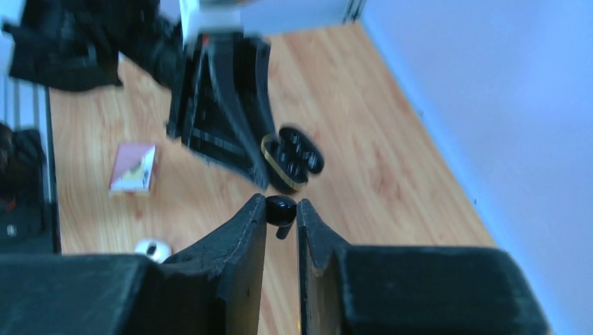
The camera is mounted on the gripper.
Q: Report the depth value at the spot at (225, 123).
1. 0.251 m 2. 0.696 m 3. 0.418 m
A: 1
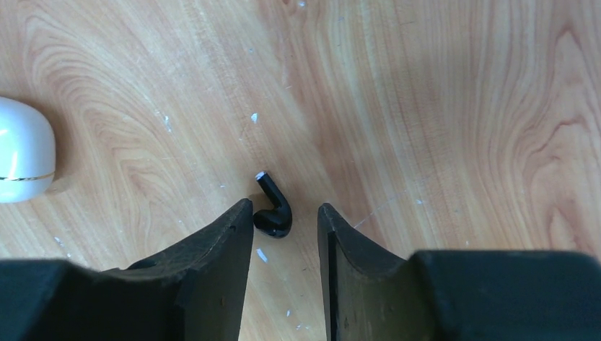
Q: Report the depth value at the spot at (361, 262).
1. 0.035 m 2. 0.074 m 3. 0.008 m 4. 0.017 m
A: 2
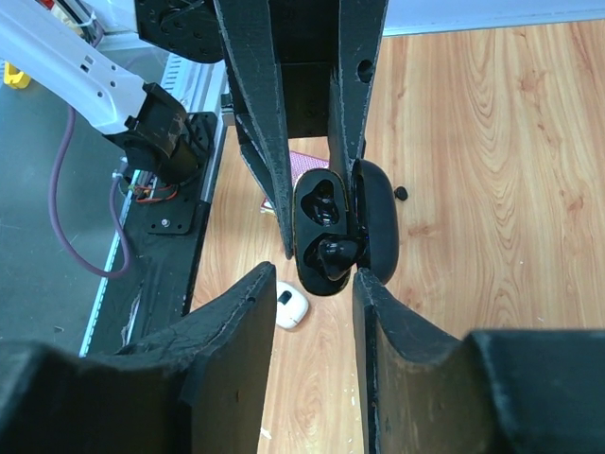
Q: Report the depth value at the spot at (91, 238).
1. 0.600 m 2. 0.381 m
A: 1
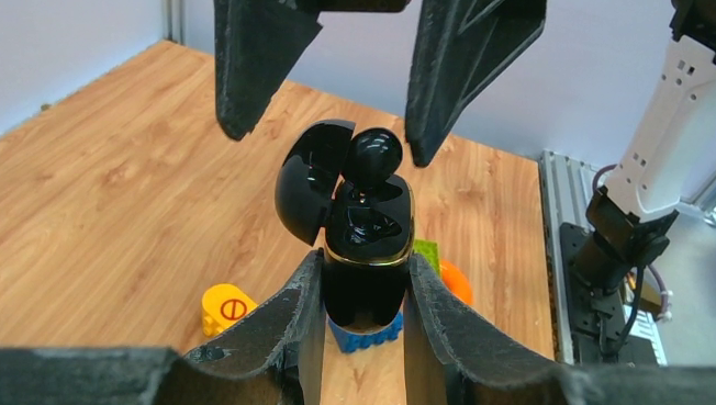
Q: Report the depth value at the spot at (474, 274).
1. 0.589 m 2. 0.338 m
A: 1
